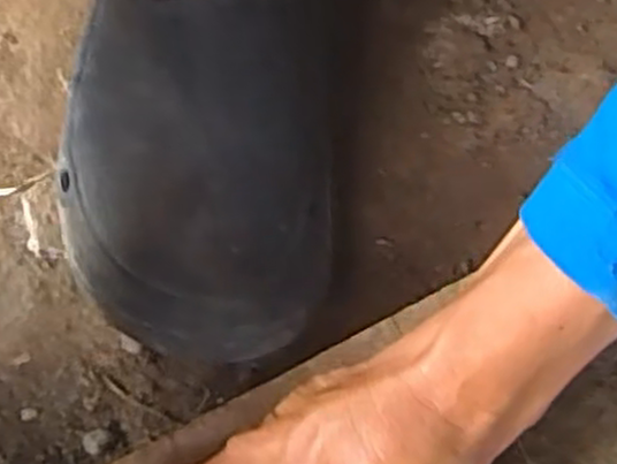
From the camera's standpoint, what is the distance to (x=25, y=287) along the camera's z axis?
0.41 meters

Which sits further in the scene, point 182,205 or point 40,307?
point 40,307

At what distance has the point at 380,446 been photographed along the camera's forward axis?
24.8cm

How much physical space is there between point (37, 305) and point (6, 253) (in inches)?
1.17

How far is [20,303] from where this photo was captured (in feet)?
1.34

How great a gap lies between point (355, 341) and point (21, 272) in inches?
6.43

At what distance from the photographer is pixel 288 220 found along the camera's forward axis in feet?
1.19

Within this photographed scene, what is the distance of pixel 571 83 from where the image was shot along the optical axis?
40.0 cm

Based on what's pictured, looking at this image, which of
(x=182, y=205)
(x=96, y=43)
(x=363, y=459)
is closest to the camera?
(x=363, y=459)

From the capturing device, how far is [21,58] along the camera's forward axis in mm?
452

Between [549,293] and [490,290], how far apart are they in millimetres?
17

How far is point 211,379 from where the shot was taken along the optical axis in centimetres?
38.3

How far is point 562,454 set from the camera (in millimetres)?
337

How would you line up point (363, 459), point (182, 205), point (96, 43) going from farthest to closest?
point (96, 43), point (182, 205), point (363, 459)

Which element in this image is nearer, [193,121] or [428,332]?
[428,332]

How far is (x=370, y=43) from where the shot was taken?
43.3 cm

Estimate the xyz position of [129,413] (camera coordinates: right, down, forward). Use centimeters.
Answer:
(-7.4, 7.8, 38.2)

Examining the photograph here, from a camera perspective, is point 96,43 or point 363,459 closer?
point 363,459

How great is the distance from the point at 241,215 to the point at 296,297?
0.132 ft

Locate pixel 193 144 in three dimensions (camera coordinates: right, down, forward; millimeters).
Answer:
(-45, -35, 361)

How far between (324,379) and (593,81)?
0.707 ft

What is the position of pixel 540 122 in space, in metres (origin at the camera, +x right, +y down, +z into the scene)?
(0.110, -0.052, 0.394)

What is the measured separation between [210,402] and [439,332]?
0.16m
